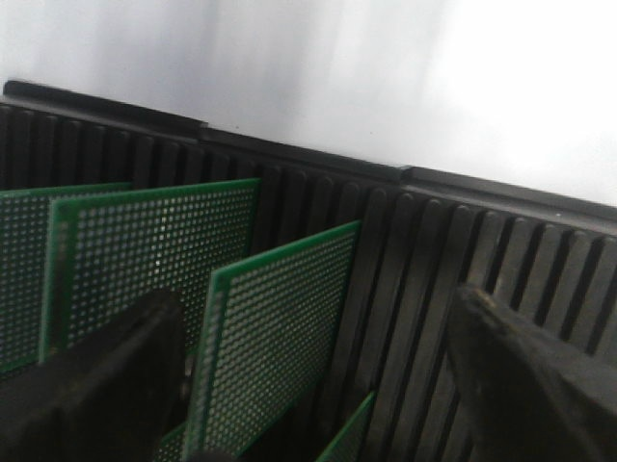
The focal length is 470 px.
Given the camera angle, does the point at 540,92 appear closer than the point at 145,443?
No

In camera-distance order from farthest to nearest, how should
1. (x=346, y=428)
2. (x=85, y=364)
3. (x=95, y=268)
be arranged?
(x=346, y=428) > (x=95, y=268) > (x=85, y=364)

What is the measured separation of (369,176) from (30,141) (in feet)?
0.41

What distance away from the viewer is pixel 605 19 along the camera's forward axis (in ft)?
0.56

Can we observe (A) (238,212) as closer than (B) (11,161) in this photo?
Yes

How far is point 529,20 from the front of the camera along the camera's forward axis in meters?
0.17

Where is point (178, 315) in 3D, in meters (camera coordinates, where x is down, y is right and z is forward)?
(0.025, -0.031, 0.114)

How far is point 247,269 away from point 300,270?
1.04 inches

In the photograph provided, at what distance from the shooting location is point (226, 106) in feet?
0.62

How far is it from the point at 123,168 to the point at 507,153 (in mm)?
142

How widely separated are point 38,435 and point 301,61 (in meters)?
0.15

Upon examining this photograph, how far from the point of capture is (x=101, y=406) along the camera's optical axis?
0.08m

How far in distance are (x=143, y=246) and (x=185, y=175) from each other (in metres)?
0.05

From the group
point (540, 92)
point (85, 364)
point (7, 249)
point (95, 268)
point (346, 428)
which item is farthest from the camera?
point (540, 92)

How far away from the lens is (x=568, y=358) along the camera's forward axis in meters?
0.08

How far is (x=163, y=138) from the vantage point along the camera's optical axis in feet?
0.55

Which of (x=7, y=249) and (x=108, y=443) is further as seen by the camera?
(x=7, y=249)

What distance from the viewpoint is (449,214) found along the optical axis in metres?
0.15

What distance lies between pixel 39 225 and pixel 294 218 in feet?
0.26

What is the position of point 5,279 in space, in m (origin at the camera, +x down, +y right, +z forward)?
(0.019, -0.087, 0.137)

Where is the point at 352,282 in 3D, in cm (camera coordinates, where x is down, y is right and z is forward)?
(2.5, 1.5, 16.4)

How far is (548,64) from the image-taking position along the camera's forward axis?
176mm

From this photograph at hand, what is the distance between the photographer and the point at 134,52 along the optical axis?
191 millimetres
